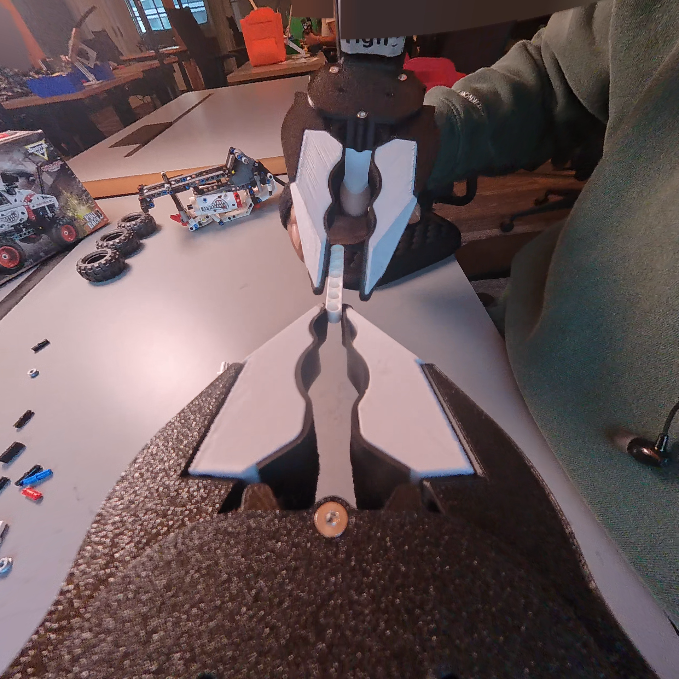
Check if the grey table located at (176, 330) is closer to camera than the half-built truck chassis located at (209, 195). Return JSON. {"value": true}
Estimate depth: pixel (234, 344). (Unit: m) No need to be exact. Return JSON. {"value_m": 0.30}
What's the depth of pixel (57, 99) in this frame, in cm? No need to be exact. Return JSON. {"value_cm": 212}
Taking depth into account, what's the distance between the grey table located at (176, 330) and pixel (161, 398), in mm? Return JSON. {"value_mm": 88}
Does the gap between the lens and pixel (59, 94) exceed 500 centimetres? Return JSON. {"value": false}
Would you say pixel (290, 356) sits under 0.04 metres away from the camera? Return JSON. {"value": false}
